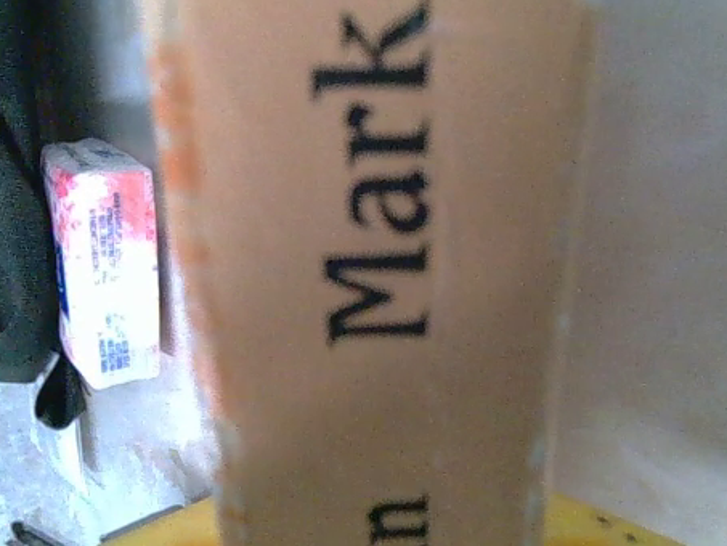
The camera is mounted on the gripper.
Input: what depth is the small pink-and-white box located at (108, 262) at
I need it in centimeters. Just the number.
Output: 21.5
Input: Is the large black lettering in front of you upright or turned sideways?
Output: Turned sideways
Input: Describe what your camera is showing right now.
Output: A tan, box-like object with large black lettering reading "Mark" turned sideways fills the middle of the view, with a pink-and-white package and dark items to the left, a plain pale surface to the right and something yellow along the bottom.
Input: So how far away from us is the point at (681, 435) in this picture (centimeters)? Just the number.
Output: 10.2
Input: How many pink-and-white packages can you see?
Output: There is one pink-and-white package.
